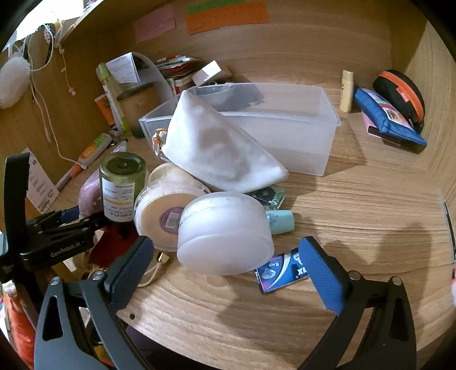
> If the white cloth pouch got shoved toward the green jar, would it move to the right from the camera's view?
No
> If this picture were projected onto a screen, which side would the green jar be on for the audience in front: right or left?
Left
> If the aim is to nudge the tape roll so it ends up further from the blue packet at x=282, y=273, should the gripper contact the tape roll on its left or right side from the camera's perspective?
Right
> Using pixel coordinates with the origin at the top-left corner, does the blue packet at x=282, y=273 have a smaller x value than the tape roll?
No
